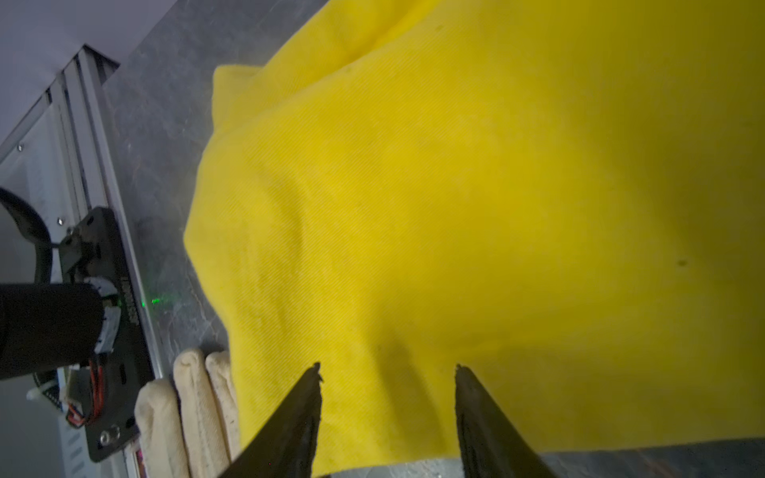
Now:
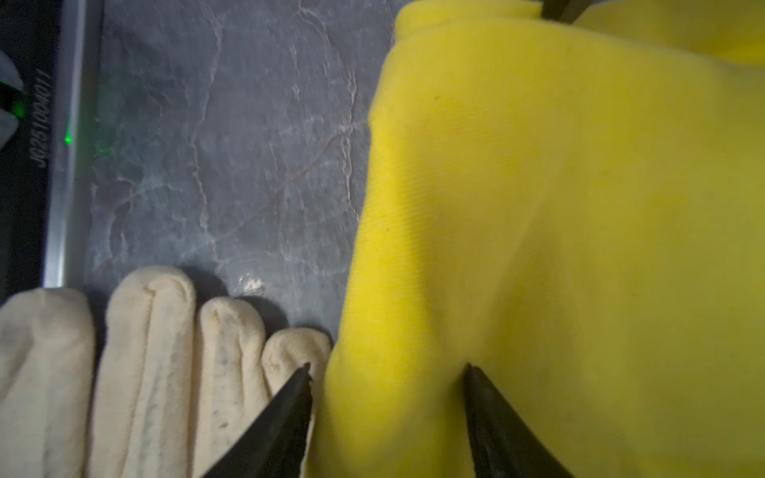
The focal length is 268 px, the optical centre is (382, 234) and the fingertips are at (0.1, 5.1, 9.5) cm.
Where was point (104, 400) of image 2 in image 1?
[185, 427]
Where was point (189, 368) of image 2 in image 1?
[210, 397]
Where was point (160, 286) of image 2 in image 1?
[187, 360]
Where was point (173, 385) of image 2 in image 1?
[203, 408]
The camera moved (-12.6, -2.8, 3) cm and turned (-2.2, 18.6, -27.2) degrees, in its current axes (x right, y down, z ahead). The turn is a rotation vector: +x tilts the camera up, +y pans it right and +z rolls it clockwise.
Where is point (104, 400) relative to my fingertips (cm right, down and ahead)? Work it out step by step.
Same point in image 1: (185, 427)
Lens distortion: small
Corrected for the turn = (185, 427) rotated by (2.2, -18.6, 27.2) degrees = (-102, 313)
Shift in x = -102 − 104 = -206 px
Pixels from centre = -102 − 382 = -484 px
Depth = (focal length × move right − pixels from centre × move ahead) ÷ shift = (268 × (-12.6) − (-484) × 3) ÷ (-206) = (-3376.8 − (-1452)) ÷ (-206) = -1924.8 ÷ (-206) = 9.3 cm
Right of the camera ≈ -9.6 cm
Down from the camera ≈ 5.4 cm
Offset = (right, down, depth) − fingertips = (-9.6, 5.4, 9.3) − (0.1, 5.1, 9.5) = (-9.7, 0.3, -0.2) cm
Would the fingertips close on that exact spot? no
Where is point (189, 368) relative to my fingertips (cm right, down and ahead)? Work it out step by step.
Same point in image 1: (210, 397)
Lens distortion: small
Corrected for the turn = (210, 397) rotated by (2.2, -18.6, 27.2) degrees = (-31, 288)
Shift in x = -31 − 189 = -220 px
Pixels from centre = -31 − 382 = -413 px
Depth = (focal length × move right − pixels from centre × move ahead) ÷ shift = (268 × (-12.6) − (-413) × 3) ÷ (-220) = (-3376.8 − (-1239)) ÷ (-220) = -2137.8 ÷ (-220) = 9.7 cm
Right of the camera ≈ -7.0 cm
Down from the camera ≈ 4.5 cm
Offset = (right, down, depth) − fingertips = (-7.0, 4.5, 9.7) − (0.1, 5.1, 9.5) = (-7.1, -0.6, 0.2) cm
Would the fingertips close on that exact spot? no
